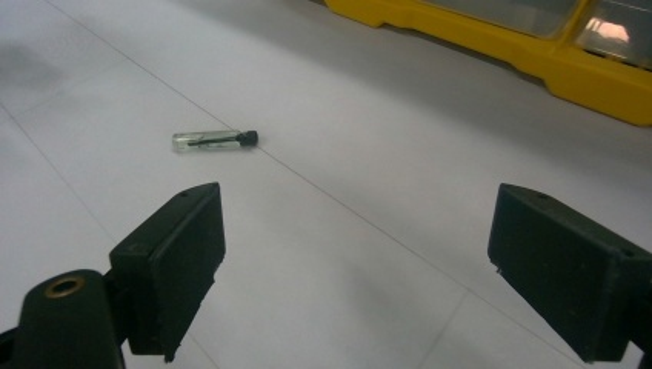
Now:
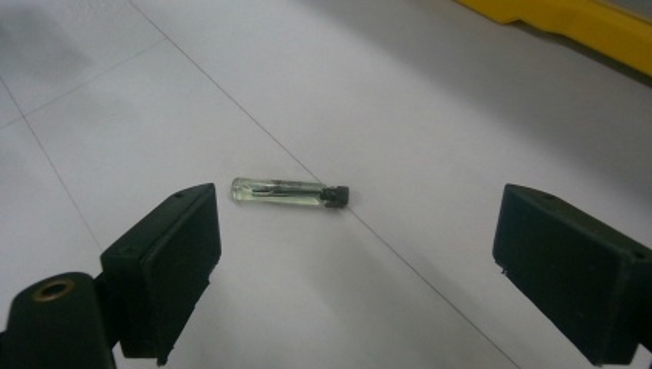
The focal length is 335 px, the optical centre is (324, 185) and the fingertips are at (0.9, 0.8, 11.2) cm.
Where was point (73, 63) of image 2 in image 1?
[53, 79]
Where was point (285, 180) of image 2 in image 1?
[208, 131]
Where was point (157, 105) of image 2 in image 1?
[120, 100]
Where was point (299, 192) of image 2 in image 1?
[221, 140]
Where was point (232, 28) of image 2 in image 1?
[179, 47]
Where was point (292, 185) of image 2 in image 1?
[215, 135]
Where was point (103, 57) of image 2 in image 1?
[77, 74]
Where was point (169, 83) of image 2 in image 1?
[129, 86]
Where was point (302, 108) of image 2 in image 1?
[228, 91]
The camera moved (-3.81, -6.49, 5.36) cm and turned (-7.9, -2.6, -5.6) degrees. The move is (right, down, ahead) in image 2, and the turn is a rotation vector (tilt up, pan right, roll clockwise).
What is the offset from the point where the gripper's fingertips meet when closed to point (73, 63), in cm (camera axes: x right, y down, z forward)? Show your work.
Same point in image 1: (53, 79)
Lens distortion: small
Corrected for the turn = (53, 79) rotated by (7.9, 2.6, 5.6) degrees = (76, 4)
Shift in y = 4 − 63 = -59 px
Pixels from centre = 4 − 185 = -181 px
Depth = (focal length × move down − pixels from centre × move ahead) ÷ shift = (335 × (-6.49) − (-181) × 5.36) ÷ (-59) = (-2174.15 − (-970.16)) ÷ (-59) = -1203.99 ÷ (-59) = 20.4 cm
Right of the camera ≈ -15.5 cm
Down from the camera ≈ -7.5 cm
From the fingertips = (right, down, depth) − fingertips = (-15.5, -7.5, 20.4) − (0.9, 0.8, 11.2) = (-16.4, -8.3, 9.2) cm
Would the fingertips close on that exact spot? no
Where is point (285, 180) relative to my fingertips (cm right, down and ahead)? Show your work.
Same point in image 1: (208, 131)
Lens distortion: small
Corrected for the turn = (208, 131) rotated by (7.9, 2.6, 5.6) degrees = (229, 73)
Shift in y = 73 − 180 = -107 px
Pixels from centre = 73 − 185 = -112 px
Depth = (focal length × move down − pixels from centre × move ahead) ÷ shift = (335 × (-6.49) − (-112) × 5.36) ÷ (-107) = (-2174.15 − (-600.32)) ÷ (-107) = -1573.83 ÷ (-107) = 14.7 cm
Right of the camera = (x − centre x) × depth ÷ focal length = (285 − 324) × 14.7 ÷ 335 = -1.7 cm
Down from the camera = (y − centre y) × depth ÷ focal length = (180 − 185) × 14.7 ÷ 335 = -0.2 cm
From the fingertips = (right, down, depth) − fingertips = (-1.7, -0.2, 14.7) − (0.9, 0.8, 11.2) = (-2.6, -1.0, 3.5) cm
Would the fingertips close on that exact spot? no
